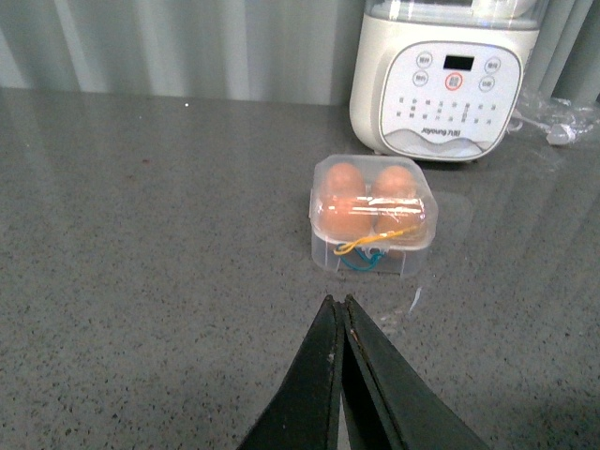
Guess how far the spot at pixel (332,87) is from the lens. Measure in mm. 708
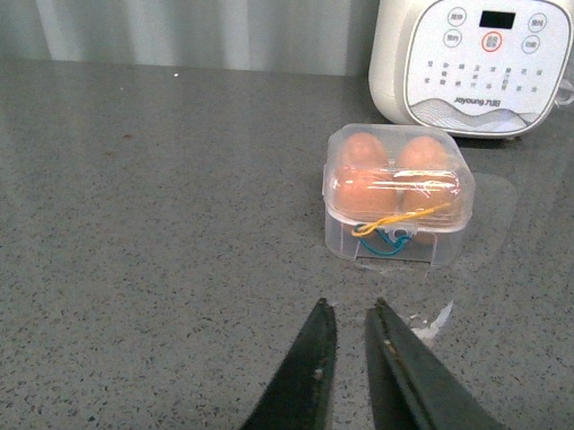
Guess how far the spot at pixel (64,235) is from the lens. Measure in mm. 339
